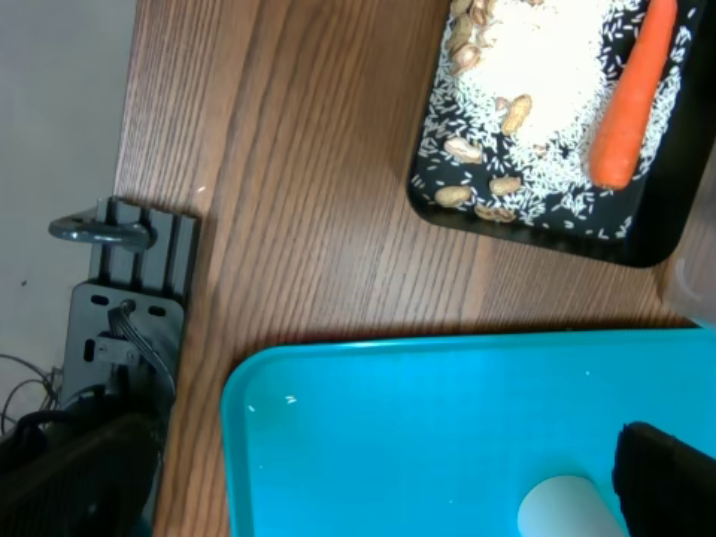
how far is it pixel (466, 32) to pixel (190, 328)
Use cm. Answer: approx. 27.1 centimetres
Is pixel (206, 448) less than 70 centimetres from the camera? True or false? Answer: true
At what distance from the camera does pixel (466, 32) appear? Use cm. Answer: approx. 30.3 centimetres
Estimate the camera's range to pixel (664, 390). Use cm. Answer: approx. 37.3 centimetres
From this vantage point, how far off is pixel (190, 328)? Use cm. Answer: approx. 34.8 centimetres
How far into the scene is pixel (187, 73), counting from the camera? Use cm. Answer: approx. 31.1 centimetres
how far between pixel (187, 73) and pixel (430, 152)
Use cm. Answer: approx. 16.3 centimetres
